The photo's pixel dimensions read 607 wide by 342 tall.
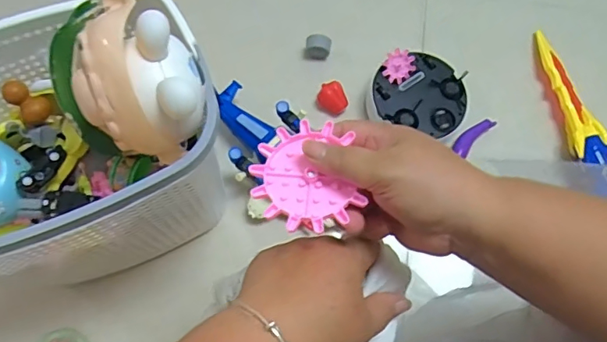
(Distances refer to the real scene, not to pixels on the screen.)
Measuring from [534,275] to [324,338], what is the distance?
0.125 metres

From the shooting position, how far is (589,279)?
0.883 ft

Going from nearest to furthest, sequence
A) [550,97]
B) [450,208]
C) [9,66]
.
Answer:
[450,208]
[9,66]
[550,97]

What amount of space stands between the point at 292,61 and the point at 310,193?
0.628 m

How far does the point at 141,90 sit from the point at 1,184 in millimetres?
262

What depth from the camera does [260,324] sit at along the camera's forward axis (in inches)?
10.84

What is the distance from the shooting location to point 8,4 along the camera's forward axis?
3.265 ft

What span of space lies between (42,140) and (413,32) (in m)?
0.638

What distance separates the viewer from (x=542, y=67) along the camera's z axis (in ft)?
2.894

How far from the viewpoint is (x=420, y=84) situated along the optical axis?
2.702 ft

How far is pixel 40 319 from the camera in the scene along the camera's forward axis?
740 mm

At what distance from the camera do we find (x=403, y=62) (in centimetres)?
83.2

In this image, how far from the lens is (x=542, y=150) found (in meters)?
0.836

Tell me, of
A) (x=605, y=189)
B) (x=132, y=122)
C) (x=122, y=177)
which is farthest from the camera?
(x=605, y=189)

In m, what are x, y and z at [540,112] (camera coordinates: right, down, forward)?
(0.415, -0.102, 0.877)

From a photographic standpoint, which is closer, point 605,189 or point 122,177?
point 122,177

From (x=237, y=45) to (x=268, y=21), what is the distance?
3.09 inches

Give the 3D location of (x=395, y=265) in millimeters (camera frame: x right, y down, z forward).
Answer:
(68, 69, 366)

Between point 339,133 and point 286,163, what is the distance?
41mm

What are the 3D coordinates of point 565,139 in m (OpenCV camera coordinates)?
(0.426, -0.051, 0.816)

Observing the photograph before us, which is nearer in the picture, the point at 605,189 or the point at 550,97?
the point at 605,189

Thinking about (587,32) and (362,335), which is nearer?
(362,335)

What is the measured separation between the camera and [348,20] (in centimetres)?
93.1
